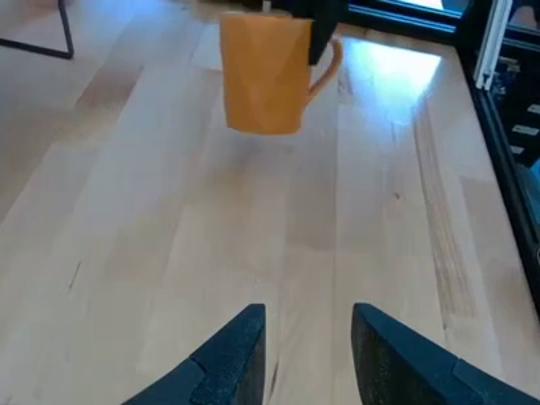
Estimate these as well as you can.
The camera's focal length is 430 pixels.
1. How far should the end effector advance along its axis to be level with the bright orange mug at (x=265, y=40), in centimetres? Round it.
29 centimetres
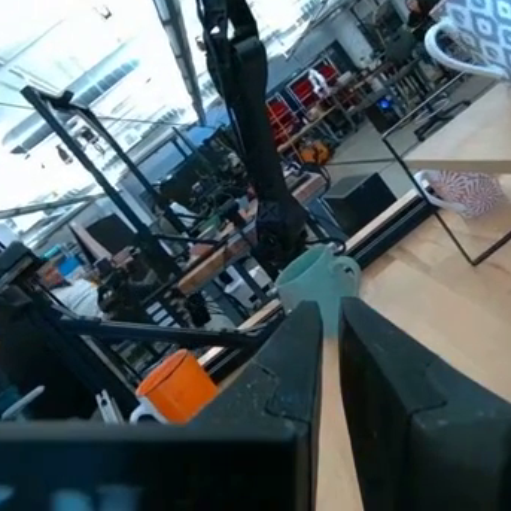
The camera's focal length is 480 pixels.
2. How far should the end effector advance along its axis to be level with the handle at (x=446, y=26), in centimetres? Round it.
40 centimetres
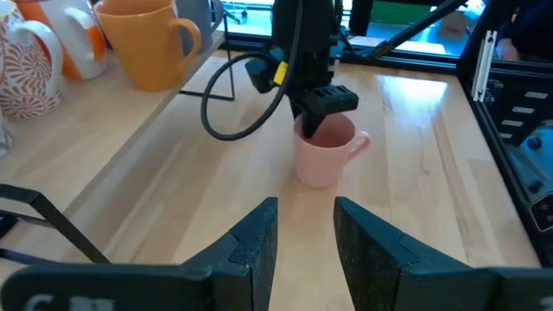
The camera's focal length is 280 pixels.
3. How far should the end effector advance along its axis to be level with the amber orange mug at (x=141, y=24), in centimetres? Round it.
24 centimetres
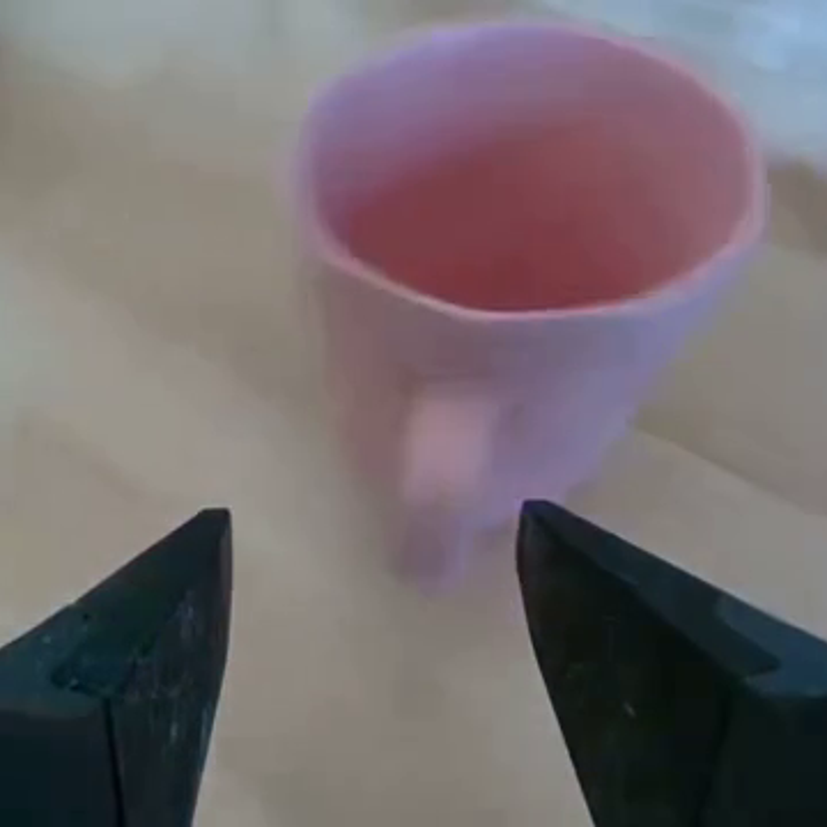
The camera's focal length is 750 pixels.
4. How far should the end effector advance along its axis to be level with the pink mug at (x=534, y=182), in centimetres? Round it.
10 centimetres
